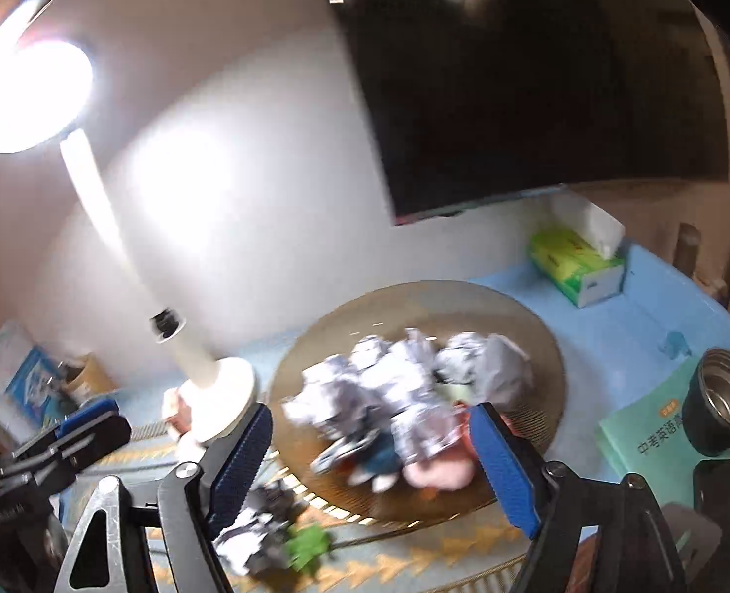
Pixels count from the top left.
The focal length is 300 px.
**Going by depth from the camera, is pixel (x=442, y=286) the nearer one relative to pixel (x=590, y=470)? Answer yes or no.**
No.

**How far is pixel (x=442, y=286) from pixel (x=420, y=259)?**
0.101 metres.

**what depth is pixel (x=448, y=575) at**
0.149 metres.

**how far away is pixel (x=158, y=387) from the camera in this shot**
0.446 metres.

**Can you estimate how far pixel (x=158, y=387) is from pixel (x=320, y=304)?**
0.349 metres.

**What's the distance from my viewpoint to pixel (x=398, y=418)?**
0.217 metres.

